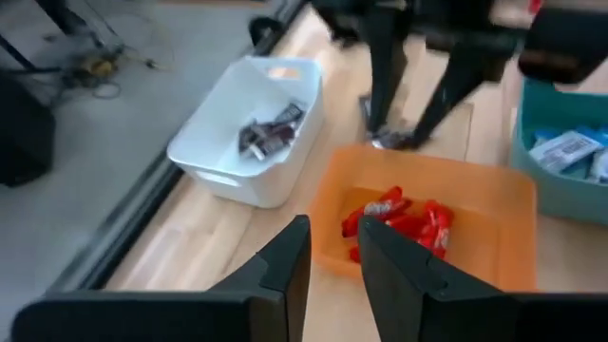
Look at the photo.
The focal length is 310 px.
Input: What sideways direction in this view does the teal tray at pixel (573, 199) need to be moved for it to be in line with the gripper?
Output: Left.
Input: The orange tray at pixel (488, 194) right or left of gripper?
Output: Right.
Input: Moving forward 11 inches, would the gripper's fingertips stop short of the teal tray at pixel (573, 199)?
Output: No.
